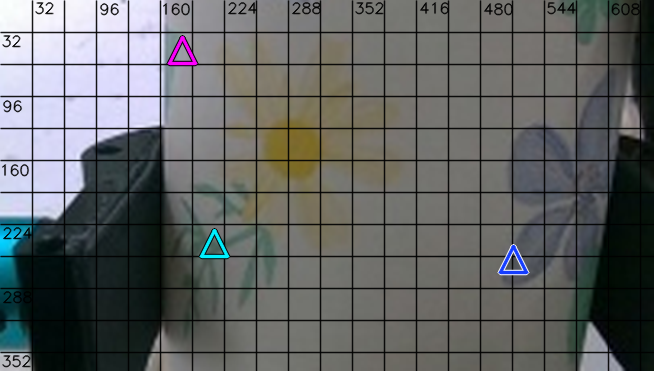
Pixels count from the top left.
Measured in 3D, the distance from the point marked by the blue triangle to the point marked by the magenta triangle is 4.4 centimeters.
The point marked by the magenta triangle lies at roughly 8.0 centimeters from the camera.
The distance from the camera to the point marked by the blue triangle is 7.8 centimeters.
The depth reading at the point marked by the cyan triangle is 8.3 centimeters.
